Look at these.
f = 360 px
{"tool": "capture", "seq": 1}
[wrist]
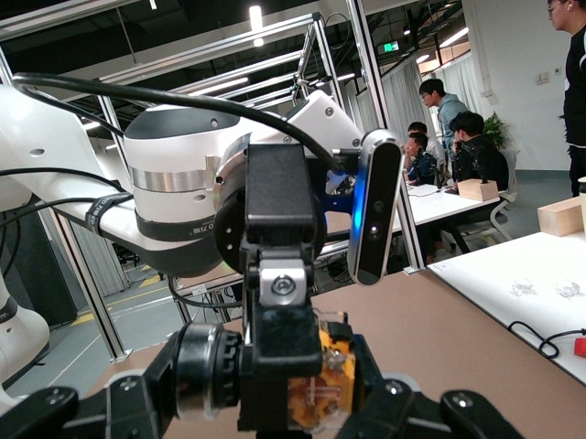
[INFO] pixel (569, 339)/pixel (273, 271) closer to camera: pixel (273, 271)
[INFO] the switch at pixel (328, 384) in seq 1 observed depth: 13 cm
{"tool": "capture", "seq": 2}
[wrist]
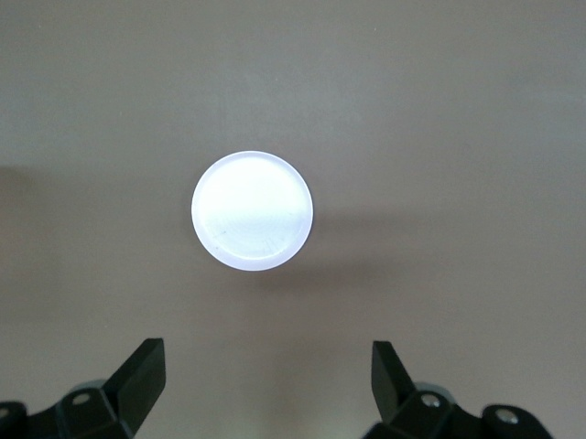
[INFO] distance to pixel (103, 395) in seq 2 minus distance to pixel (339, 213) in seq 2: -45 cm
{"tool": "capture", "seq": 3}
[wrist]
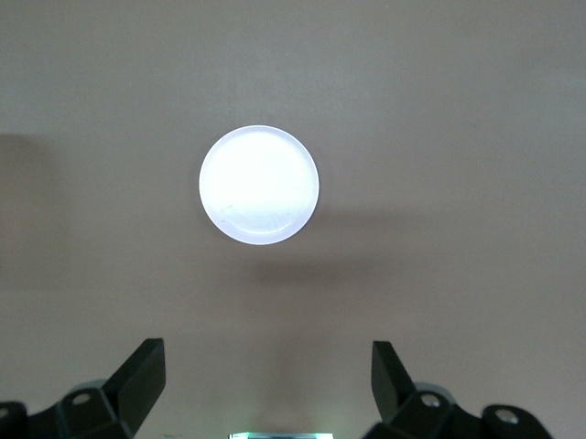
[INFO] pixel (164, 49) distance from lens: 52 cm
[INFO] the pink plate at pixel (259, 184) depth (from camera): 56 cm
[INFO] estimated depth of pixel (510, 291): 60 cm
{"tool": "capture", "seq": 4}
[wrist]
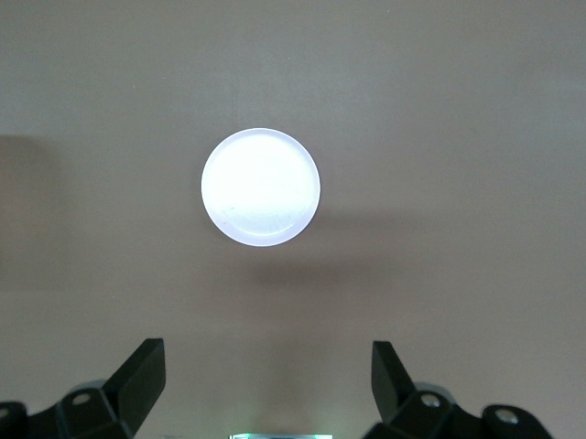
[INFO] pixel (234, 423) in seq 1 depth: 78 cm
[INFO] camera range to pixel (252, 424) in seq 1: 13 cm
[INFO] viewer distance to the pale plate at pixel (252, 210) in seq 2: 56 cm
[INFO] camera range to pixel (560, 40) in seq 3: 52 cm
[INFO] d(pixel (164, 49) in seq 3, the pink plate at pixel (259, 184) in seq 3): 24 cm
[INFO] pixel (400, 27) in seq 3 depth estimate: 52 cm
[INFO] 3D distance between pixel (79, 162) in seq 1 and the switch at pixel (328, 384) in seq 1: 39 cm
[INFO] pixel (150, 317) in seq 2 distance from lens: 58 cm
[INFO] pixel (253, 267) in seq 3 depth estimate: 59 cm
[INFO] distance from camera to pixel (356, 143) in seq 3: 55 cm
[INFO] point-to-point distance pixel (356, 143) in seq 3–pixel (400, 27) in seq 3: 18 cm
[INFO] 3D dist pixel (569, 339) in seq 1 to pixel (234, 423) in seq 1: 74 cm
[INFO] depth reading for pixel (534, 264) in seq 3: 59 cm
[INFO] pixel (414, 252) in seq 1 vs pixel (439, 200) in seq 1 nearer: pixel (414, 252) in seq 1
